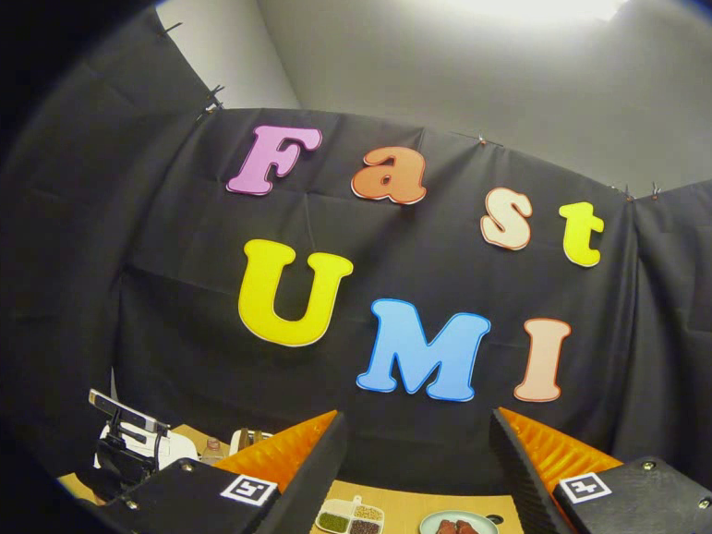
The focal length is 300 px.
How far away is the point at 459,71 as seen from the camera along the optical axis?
164.1cm

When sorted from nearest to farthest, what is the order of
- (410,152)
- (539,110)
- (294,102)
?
(410,152)
(539,110)
(294,102)

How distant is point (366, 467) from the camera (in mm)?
707

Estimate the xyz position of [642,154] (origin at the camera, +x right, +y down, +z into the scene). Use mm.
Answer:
(2304, -1205, 1434)

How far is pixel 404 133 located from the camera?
0.914m

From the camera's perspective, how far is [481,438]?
2.213ft

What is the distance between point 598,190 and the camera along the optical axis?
0.817 m

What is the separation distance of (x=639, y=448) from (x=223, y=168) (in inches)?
65.56

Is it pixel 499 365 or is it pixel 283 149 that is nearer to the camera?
pixel 499 365

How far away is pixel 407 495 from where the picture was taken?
0.583 metres

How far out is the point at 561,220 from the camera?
0.805 metres

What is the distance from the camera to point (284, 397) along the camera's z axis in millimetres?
765

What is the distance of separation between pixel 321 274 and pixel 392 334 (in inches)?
10.50

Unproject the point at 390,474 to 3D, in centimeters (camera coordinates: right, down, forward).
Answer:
(6.6, 71.0, 69.1)

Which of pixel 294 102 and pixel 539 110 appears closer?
pixel 539 110

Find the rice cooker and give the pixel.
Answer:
[171, 448]

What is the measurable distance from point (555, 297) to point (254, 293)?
89.3 centimetres

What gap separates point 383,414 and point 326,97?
9.160 feet
